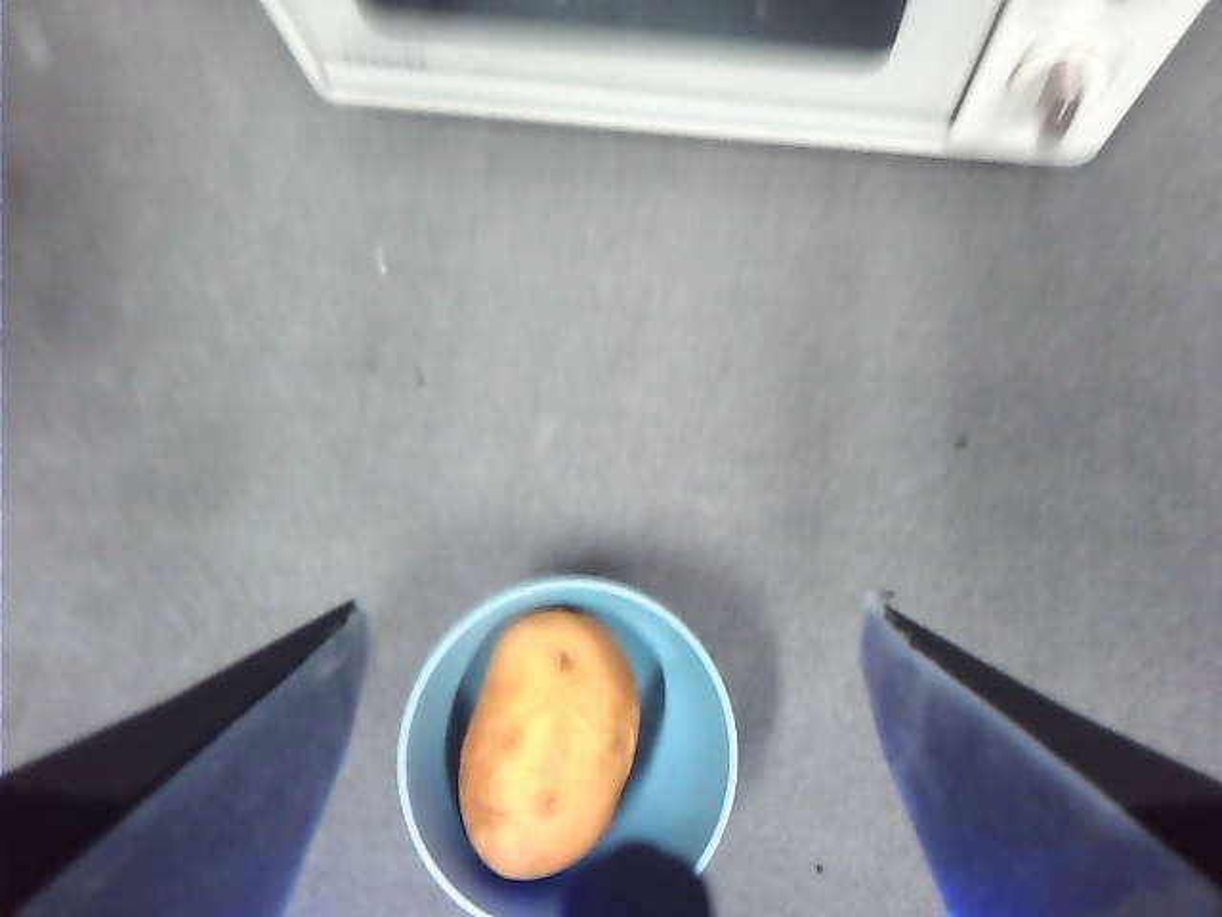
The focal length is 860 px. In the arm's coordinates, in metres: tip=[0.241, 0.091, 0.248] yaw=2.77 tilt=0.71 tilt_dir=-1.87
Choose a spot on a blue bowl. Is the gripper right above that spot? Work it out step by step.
Blue bowl: at (694, 763)
Spot straight below the gripper: (650, 706)
Error right in the image ≈ 0.017 m
Error up in the image ≈ -0.021 m
Image right, in the arm's axes = (cos(yaw), sin(yaw)) = (cos(2.77), sin(2.77)) = (-0.932, 0.363)
Image up, in the arm's axes = (-sin(yaw), cos(yaw)) = (-0.363, -0.932)
Move = error right × image right + error up × image up = 0.017 × (-0.932, 0.363) + (-0.021) × (-0.363, -0.932) = (-0.008, 0.026) m
Goal = tip + move = (0.241, 0.091) + (-0.008, 0.026) = (0.233, 0.117) m
Distance to move = √((-0.008)² + 0.026²) = 0.027 m
Lined up (within 0.02 m)? 0.027 ≥ 0.02, so no
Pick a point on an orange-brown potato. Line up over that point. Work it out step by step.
Orange-brown potato: at (552, 740)
Spot straight below the gripper: (650, 706)
Error right in the image ≈ -0.033 m
Error up in the image ≈ -0.015 m
Image right, in the arm's axes = (cos(yaw), sin(yaw)) = (cos(2.77), sin(2.77)) = (-0.932, 0.363)
Image up, in the arm's axes = (-sin(yaw), cos(yaw)) = (-0.363, -0.932)
Move = error right × image right + error up × image up = -0.033 × (-0.932, 0.363) + (-0.015) × (-0.363, -0.932) = (0.036, 0.002) m
Goal = tip + move = (0.241, 0.091) + (0.036, 0.002) = (0.277, 0.093) m
Distance to move = √(0.036² + 0.002²) = 0.036 m
Lined up to begin with (within 0.02 m)? 0.036 ≥ 0.02, so no
